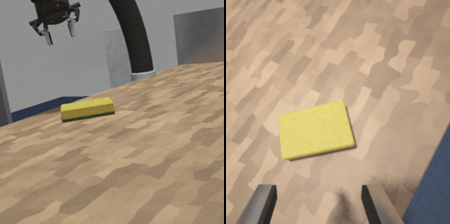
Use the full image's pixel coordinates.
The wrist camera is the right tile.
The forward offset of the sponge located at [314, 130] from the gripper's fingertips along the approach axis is 6.3 inches.
